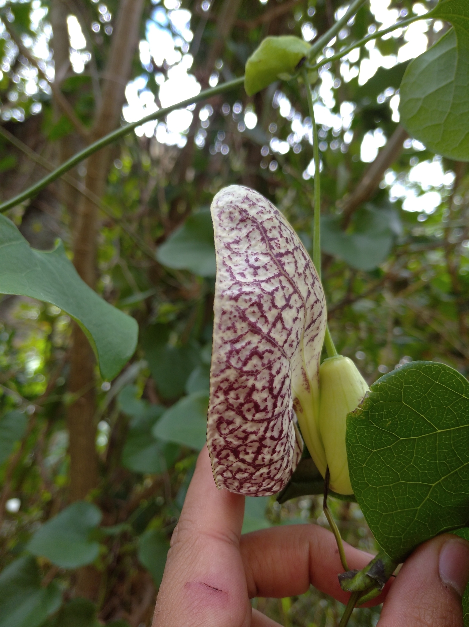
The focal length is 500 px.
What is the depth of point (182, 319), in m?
0.404
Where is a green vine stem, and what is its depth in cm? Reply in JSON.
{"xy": [316, 203], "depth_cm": 14.5}
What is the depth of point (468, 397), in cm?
11.8
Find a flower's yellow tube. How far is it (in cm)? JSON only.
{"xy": [335, 414], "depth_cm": 13.7}
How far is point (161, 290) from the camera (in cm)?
42.8
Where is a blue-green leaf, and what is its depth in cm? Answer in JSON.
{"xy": [69, 536], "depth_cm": 32.1}
